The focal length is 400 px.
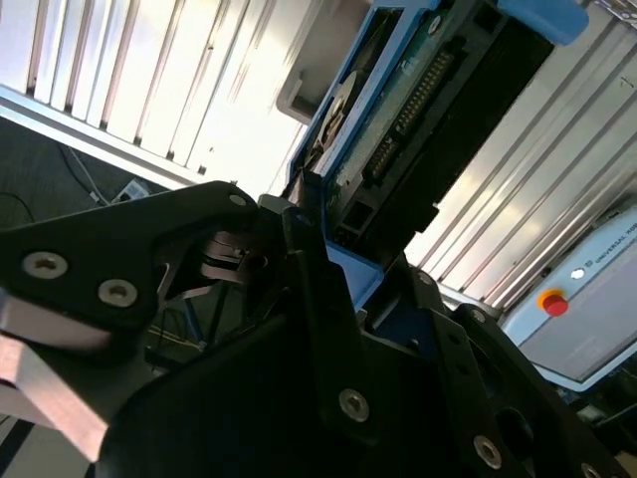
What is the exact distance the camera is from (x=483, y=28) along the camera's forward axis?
10.1 cm

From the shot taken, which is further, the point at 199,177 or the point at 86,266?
the point at 199,177

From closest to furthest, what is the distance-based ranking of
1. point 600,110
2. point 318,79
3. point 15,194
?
1. point 318,79
2. point 600,110
3. point 15,194

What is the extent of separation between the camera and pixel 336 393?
2.66 inches

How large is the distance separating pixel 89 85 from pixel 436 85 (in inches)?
17.45

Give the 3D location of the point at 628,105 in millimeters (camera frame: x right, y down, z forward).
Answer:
(354, -149, 443)

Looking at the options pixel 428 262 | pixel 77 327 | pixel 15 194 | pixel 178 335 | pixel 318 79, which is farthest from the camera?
pixel 178 335

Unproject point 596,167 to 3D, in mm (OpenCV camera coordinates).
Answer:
(346, -85, 483)

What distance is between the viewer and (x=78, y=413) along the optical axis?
0.205 feet

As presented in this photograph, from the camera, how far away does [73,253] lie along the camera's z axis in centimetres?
7.2

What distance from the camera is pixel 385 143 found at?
119 millimetres

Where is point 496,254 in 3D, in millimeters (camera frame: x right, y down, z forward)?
(249, 25, 545)

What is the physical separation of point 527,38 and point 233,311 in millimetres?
1610

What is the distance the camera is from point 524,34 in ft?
0.33

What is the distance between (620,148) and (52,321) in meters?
0.59

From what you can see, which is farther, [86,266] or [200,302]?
[200,302]

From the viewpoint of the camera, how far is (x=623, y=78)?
1.401ft

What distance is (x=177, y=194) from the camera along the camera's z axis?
102 millimetres

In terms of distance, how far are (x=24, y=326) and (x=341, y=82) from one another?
0.18 metres

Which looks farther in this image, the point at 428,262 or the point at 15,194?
the point at 15,194

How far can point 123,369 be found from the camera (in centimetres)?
6.8

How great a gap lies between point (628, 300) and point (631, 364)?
1571mm

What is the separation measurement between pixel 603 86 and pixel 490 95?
44.1 cm
